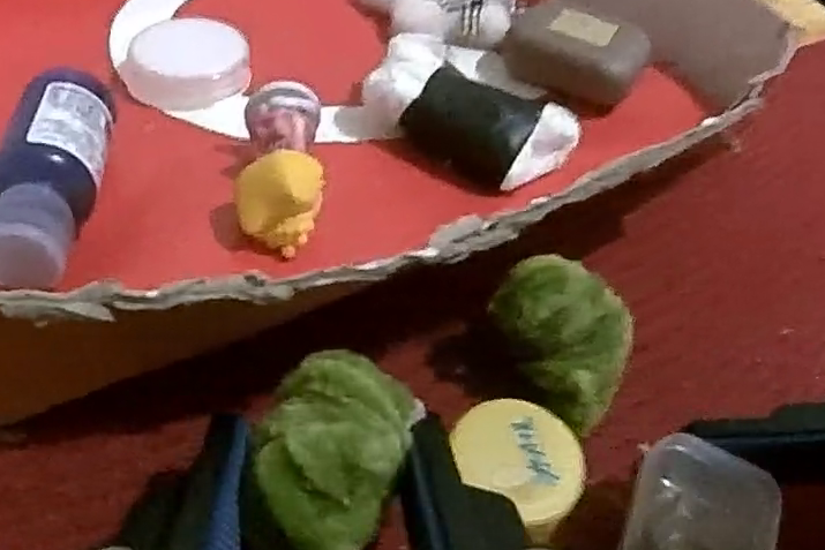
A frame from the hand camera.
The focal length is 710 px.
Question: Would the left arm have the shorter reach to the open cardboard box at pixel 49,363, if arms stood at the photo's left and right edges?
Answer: Yes

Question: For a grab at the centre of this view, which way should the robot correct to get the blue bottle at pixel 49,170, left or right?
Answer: Left

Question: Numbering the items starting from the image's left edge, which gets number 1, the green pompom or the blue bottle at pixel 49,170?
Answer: The blue bottle

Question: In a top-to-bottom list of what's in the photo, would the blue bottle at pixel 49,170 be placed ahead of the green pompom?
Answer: Yes

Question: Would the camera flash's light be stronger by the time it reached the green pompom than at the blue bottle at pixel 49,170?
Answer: Yes

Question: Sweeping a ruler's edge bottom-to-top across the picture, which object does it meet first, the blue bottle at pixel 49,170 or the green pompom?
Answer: The green pompom

